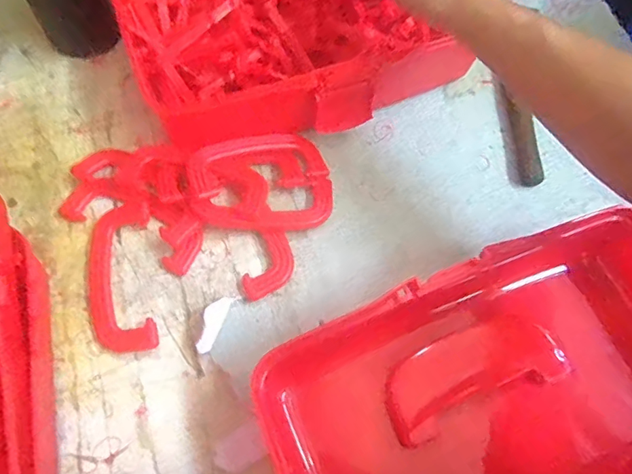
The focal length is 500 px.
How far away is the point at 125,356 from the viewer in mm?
420

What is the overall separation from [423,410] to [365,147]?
0.258 meters

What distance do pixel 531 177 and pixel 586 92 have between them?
175 mm

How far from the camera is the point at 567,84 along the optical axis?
13.43 inches

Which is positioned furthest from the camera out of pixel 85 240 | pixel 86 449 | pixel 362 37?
pixel 362 37

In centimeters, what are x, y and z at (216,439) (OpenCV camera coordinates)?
(-7.9, 16.0, 39.3)

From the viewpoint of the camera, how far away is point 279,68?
1.601 ft

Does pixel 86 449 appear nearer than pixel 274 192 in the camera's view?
Yes

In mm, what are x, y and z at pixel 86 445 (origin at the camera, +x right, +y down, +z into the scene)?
(-182, 166, 391)

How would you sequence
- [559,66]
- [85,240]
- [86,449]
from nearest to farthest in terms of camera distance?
[559,66], [86,449], [85,240]

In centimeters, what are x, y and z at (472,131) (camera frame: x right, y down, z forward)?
(16.5, -11.2, 53.3)

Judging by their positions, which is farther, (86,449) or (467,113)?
(467,113)

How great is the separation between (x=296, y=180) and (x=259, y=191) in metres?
0.037

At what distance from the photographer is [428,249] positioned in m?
0.473

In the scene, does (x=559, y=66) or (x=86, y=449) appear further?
(x=86, y=449)

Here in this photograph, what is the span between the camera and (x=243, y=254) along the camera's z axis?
0.459 meters

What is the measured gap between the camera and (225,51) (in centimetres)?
46.4

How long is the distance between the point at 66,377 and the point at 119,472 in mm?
89

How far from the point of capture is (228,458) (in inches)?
15.19

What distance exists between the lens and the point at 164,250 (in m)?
0.455

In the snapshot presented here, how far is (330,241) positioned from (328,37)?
8.45 inches

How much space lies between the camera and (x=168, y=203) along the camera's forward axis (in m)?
0.454

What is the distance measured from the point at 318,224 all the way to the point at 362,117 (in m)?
0.116
